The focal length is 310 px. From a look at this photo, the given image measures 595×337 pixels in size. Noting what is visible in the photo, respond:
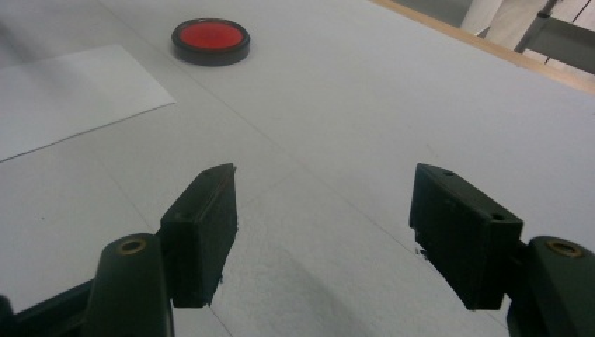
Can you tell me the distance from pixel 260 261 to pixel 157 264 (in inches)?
3.69

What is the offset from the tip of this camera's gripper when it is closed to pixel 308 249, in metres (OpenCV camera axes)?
(-0.003, 0.035, 0.043)

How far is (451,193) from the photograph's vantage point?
0.256 feet

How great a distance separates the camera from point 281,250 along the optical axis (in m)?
0.154

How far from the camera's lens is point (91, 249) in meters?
0.143

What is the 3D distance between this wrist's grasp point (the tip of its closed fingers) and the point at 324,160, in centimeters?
8.9

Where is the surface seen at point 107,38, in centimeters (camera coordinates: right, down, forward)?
(-17.2, -11.7, 27.4)

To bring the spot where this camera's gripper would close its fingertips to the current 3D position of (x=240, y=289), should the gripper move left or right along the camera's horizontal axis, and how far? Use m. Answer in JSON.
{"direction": "left", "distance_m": 0.034}

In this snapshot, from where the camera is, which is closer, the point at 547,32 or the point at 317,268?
the point at 317,268

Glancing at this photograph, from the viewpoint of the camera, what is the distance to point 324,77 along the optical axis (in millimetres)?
270

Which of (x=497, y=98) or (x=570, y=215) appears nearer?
(x=570, y=215)

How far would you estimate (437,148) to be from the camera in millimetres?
222

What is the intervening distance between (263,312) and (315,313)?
23 mm

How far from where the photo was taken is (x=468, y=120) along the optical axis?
251 millimetres

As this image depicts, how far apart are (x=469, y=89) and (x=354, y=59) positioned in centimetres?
11.2

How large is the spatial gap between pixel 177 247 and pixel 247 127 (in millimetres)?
154

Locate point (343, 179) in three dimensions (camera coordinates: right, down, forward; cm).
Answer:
(2.9, 0.7, 19.1)

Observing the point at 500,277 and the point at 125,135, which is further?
the point at 125,135

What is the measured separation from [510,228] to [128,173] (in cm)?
18.1

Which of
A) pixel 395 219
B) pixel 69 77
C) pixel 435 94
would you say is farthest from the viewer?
pixel 435 94

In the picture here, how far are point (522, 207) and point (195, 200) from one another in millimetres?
205

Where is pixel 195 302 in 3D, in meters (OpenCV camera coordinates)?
(-0.023, 0.031, 0.070)

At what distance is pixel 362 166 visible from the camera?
0.201 m

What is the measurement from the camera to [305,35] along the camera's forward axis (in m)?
0.323

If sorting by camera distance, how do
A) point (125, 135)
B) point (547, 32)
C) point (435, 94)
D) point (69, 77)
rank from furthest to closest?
point (547, 32), point (435, 94), point (69, 77), point (125, 135)

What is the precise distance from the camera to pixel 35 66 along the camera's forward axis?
0.234 m

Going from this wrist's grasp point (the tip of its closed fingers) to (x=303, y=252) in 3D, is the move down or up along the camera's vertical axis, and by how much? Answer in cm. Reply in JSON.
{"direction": "down", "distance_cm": 3.6}
